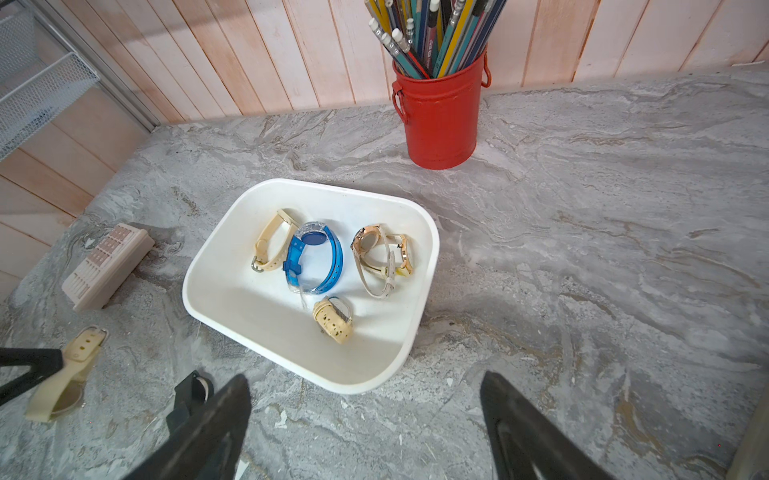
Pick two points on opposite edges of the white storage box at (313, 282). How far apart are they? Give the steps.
True span ≈ 17.1 cm
Opposite edges: (272, 360), (362, 191)
Span in pixels = √((362 - 272)² + (360 - 191)²) = 191 px
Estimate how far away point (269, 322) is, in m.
0.303
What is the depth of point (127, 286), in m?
0.406
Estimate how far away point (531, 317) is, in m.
0.241
